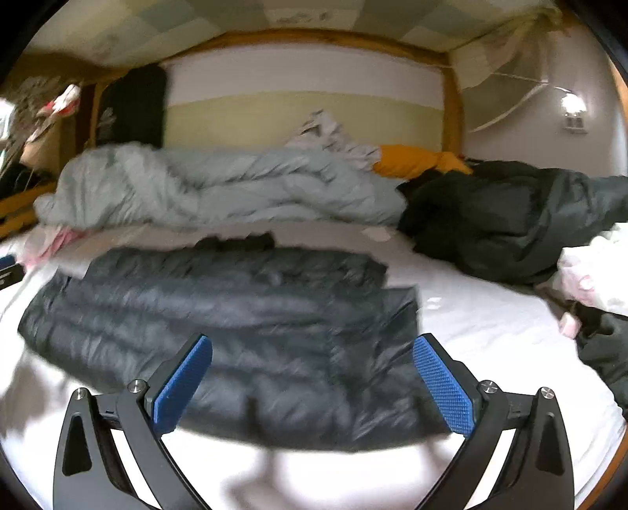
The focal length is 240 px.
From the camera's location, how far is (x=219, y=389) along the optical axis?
139mm

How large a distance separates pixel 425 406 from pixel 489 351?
0.151 m

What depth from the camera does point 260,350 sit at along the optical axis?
0.171 metres

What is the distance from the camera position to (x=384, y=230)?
0.694 m

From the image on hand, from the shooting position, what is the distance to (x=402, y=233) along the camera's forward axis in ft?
2.079

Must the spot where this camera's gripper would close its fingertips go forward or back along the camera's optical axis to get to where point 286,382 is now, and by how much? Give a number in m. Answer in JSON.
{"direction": "forward", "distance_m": 0.022}

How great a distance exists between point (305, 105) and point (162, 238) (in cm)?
84.7

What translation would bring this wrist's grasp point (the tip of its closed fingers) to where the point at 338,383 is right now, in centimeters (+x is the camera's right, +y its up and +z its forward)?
(1.7, -4.8, 2.6)

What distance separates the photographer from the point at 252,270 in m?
0.321

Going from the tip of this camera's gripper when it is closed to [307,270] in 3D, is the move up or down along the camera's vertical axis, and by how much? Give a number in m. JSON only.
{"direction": "up", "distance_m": 0.029}

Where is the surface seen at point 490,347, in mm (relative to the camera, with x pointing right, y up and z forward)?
(215, -101, 223)

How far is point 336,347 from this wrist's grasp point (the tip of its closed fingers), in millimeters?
66

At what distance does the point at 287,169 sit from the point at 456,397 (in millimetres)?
748

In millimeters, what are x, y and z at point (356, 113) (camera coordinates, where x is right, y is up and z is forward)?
(205, 715, 969)

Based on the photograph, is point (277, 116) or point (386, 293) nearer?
point (386, 293)

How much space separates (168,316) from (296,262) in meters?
0.194

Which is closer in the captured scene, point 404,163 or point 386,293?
point 386,293

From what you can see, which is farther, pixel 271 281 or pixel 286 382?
pixel 271 281

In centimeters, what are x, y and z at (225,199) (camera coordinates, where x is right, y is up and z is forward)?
(-27.3, 20.3, 69.8)

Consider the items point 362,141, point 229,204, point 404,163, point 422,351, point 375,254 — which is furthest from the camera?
point 362,141

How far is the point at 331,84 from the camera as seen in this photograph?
0.906 m

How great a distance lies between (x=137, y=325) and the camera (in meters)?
0.166

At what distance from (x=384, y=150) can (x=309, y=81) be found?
0.495 meters

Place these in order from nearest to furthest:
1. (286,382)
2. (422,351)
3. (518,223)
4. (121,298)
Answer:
(422,351) → (286,382) → (121,298) → (518,223)

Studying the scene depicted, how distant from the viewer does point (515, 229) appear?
0.306m

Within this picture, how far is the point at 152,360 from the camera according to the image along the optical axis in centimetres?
14.2

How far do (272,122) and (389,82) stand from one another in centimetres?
61.8
